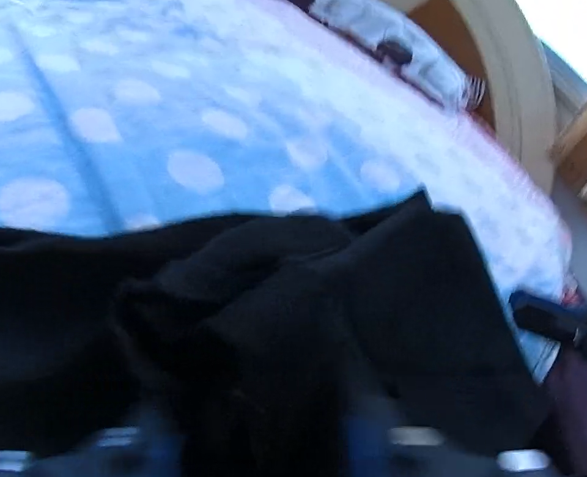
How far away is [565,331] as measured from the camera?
149mm

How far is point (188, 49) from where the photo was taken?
29.6 cm

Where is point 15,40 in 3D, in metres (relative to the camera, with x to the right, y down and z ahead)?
(-0.192, -0.149, 0.184)

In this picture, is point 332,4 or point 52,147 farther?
point 332,4

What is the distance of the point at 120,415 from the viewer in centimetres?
9.0

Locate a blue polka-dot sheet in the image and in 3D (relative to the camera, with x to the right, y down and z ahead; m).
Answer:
[47, 54], at (-0.160, -0.128, 0.189)

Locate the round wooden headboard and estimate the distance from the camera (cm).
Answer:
[493, 54], 87.8 cm

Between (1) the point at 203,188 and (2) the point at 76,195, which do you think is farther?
(1) the point at 203,188

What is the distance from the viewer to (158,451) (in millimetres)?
67

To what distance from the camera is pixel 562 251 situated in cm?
35.3

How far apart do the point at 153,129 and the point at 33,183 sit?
3.05 inches

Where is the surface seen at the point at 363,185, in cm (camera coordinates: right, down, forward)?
(4.8, -3.7, 25.4)

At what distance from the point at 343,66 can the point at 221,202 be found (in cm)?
45.8

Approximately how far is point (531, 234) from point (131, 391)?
1.246 ft

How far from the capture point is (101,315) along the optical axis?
0.104 m

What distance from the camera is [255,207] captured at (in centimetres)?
19.1

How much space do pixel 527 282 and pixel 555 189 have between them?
851mm

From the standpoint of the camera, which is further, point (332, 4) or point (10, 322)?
point (332, 4)

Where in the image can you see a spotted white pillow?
[371, 30]

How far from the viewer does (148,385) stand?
0.290ft
